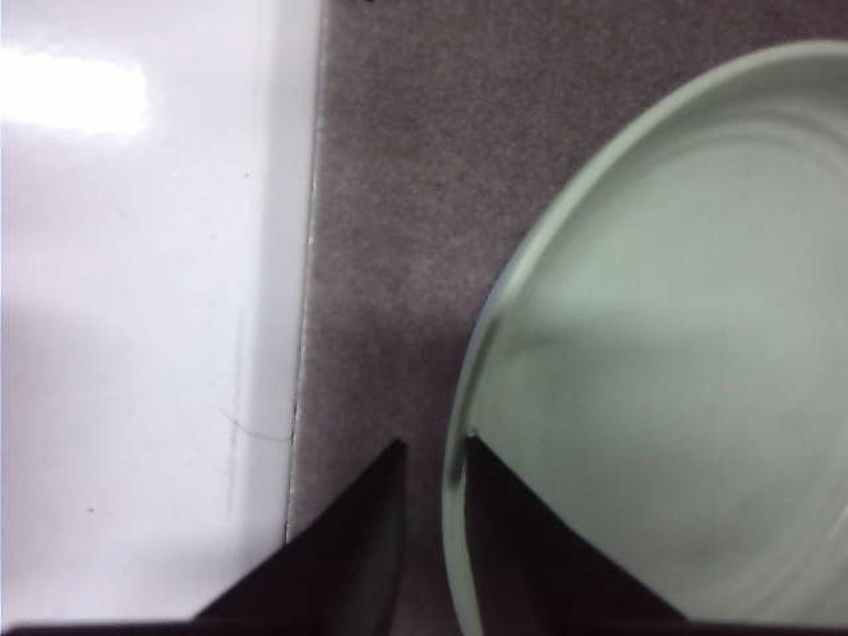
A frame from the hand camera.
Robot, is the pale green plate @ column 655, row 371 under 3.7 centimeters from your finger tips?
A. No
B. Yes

A. No

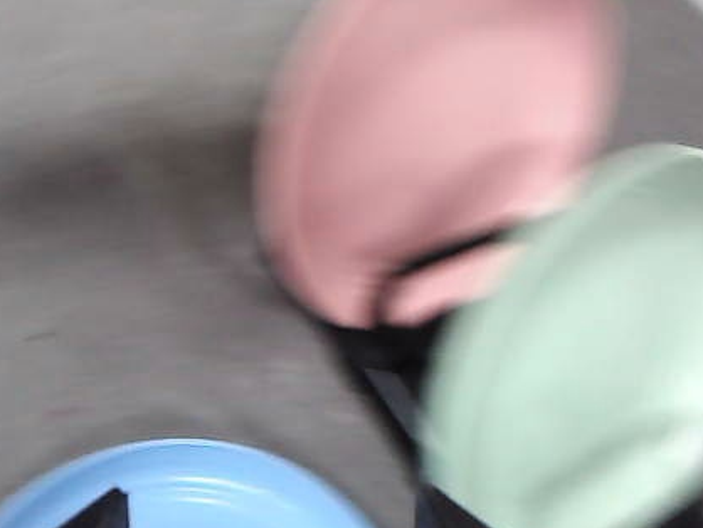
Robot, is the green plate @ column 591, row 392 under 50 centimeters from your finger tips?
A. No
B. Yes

B. Yes

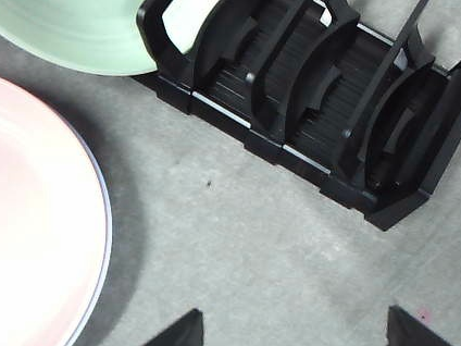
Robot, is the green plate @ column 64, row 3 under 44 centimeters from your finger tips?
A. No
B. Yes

B. Yes

